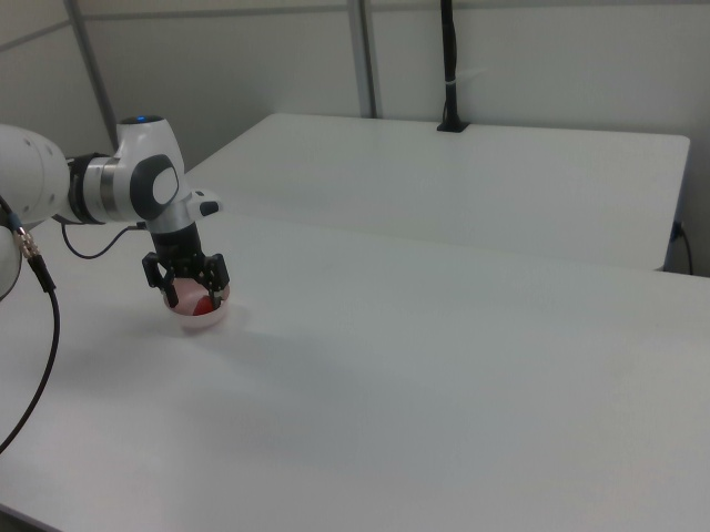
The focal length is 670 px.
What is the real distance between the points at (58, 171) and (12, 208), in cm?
7.2
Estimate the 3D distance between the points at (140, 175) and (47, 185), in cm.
22.3
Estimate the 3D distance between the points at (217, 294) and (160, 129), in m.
0.31
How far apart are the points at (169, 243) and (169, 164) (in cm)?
15.1
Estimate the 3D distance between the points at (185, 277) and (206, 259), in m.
0.06
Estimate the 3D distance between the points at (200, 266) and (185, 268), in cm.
2.4
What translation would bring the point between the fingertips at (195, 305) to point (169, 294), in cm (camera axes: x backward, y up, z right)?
1.3, 2.1, -4.4
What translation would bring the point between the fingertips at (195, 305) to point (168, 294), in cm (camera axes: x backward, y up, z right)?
1.3, 2.1, -4.6
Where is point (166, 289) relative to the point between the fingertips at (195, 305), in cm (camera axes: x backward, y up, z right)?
1.3, 2.8, -4.8
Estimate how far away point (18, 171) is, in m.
0.70
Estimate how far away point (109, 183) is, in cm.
95.5
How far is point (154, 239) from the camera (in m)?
1.11
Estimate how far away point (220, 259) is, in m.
1.15
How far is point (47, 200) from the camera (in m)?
0.75
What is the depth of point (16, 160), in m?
0.70
